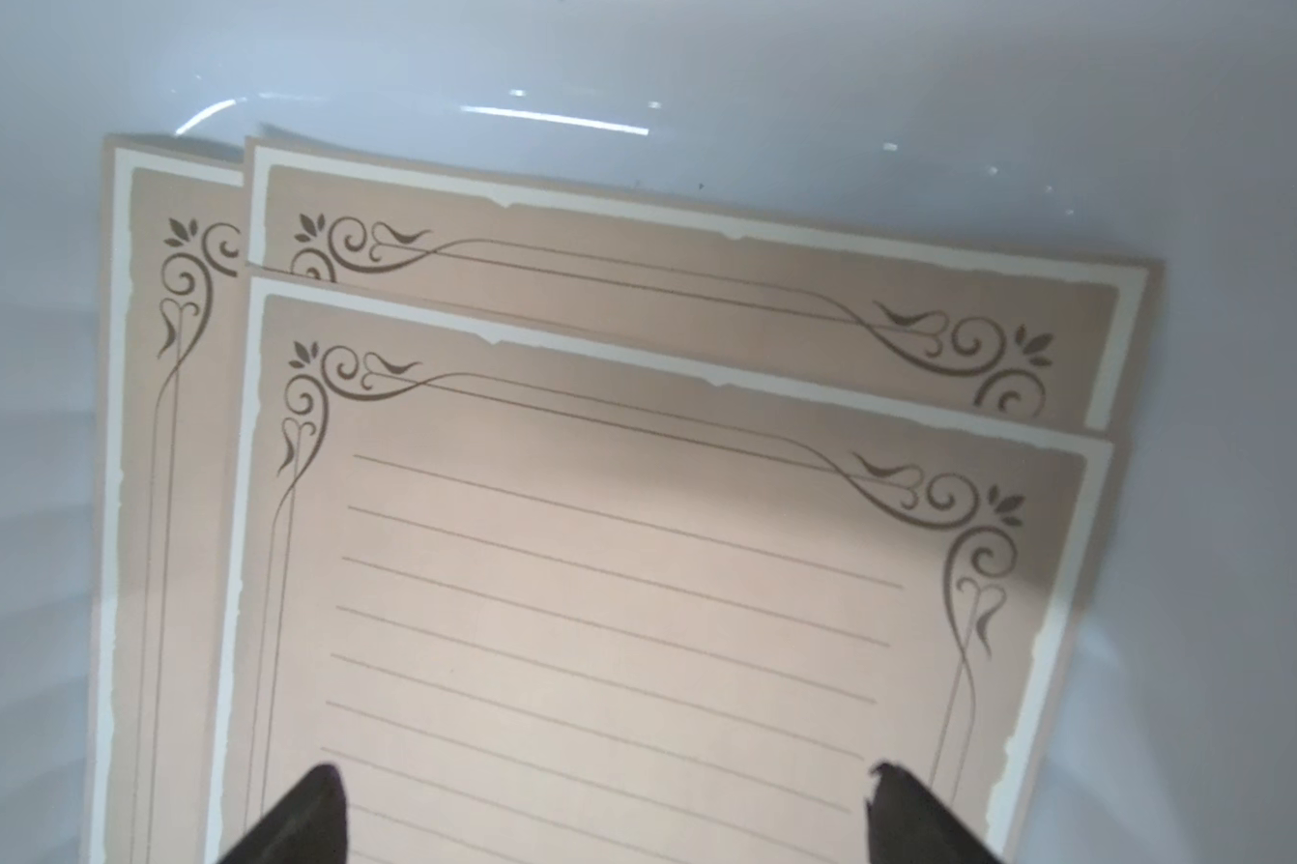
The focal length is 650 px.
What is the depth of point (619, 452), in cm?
14.4
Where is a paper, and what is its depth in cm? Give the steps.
Pixel: (608, 596)
Edges: (224, 617), (1028, 777)
Apparent size = √((1028 - 224)² + (777 - 617)²) = 820 px
Real size ≈ 19.0 cm
Distance = focal length × real size / apparent size = 650 × 19.0 / 820 = 15.1 cm
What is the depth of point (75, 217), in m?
0.17
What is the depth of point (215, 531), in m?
0.17
